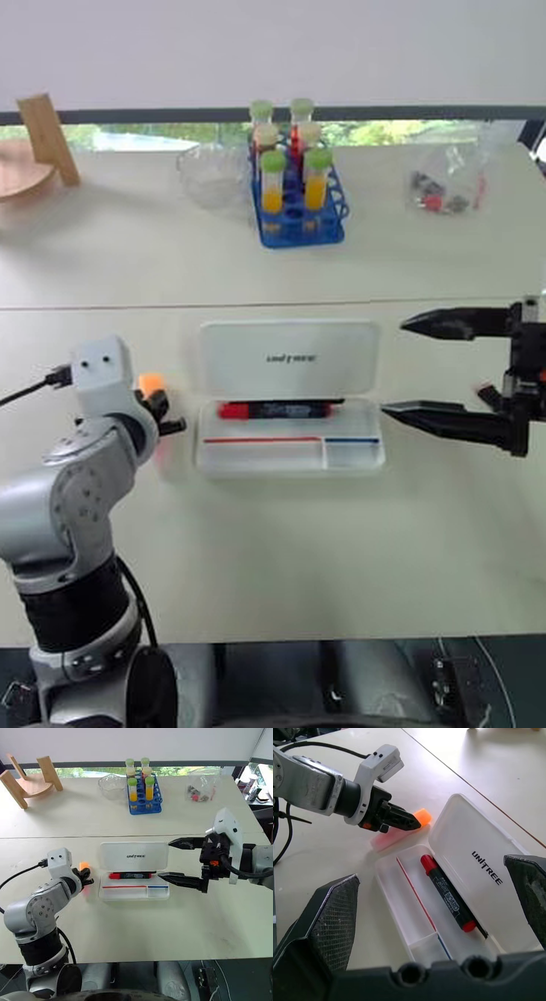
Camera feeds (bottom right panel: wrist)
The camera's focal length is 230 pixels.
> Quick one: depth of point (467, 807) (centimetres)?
28.6 cm
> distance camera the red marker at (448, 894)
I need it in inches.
11.0 in
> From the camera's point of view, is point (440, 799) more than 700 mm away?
No
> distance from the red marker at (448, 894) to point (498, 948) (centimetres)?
8.4 cm
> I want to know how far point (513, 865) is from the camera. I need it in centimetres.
9.5 cm
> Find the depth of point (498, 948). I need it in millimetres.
253 mm
